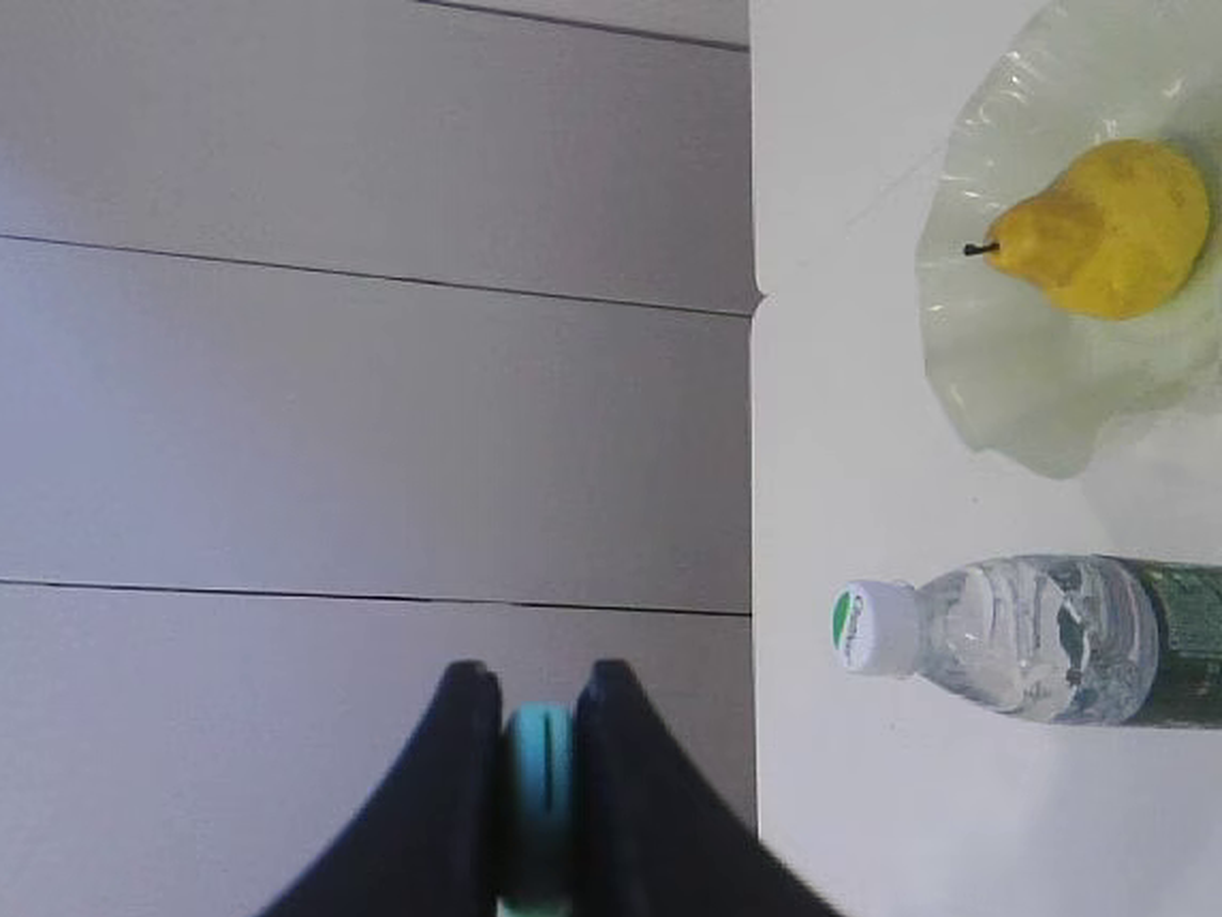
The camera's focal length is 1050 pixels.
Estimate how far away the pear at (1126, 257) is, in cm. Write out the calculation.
Actual size ≈ 7.0 cm
Opposite edges: (1063, 174), (1161, 303)
Size in the image = √((1161 - 1063)² + (303 - 174)²) = 162 px
Depth = focal length × actual size / size in the image = 1050 × 7.0 / 162 = 45.4 cm
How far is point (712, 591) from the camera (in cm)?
151.9
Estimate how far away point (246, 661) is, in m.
1.369
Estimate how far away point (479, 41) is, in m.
1.528
